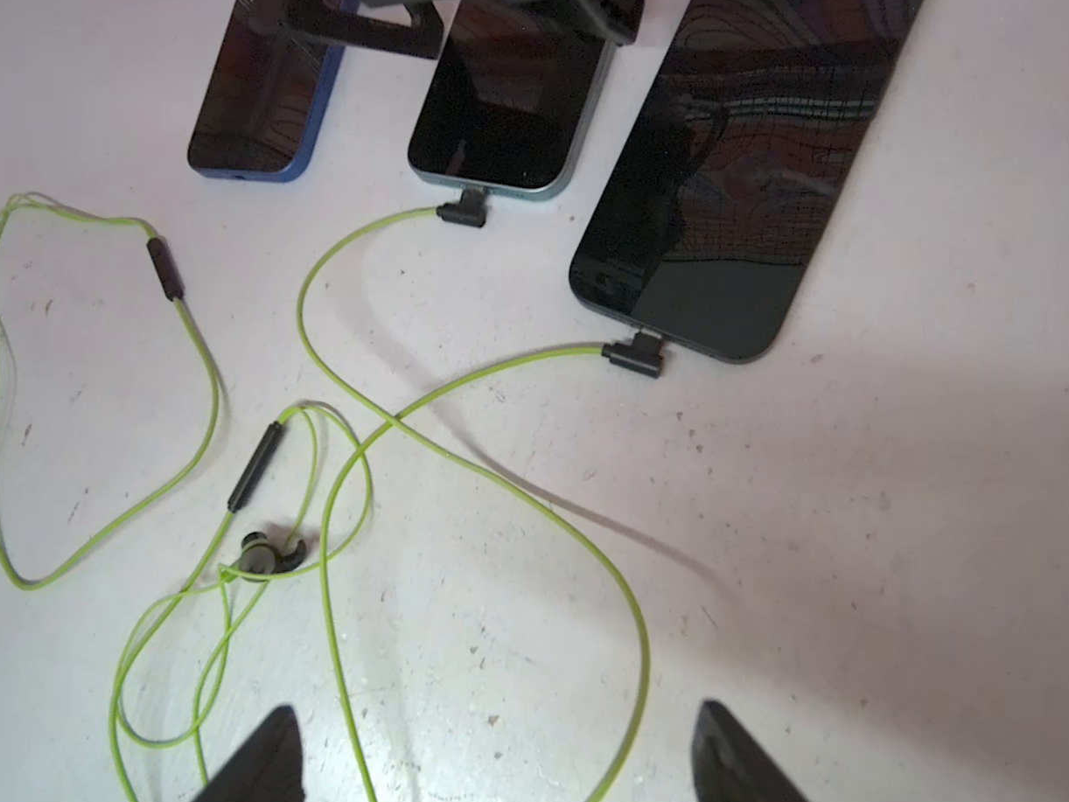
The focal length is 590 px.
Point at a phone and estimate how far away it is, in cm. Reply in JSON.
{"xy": [724, 185], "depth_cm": 19.9}
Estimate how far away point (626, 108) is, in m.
0.225
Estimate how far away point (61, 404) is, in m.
0.292
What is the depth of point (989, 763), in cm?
14.7
